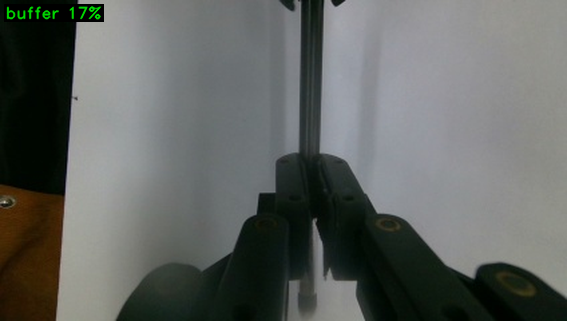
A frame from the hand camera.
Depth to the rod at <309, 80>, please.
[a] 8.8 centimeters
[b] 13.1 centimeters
[a]
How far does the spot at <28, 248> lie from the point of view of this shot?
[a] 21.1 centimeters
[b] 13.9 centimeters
[a]
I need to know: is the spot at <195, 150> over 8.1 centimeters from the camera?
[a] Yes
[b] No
[a]
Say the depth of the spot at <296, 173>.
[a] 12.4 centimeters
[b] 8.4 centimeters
[b]
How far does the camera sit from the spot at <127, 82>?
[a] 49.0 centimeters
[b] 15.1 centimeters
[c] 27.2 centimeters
[b]
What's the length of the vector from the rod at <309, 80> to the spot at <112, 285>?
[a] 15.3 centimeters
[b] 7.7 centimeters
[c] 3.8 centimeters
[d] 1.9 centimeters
[a]
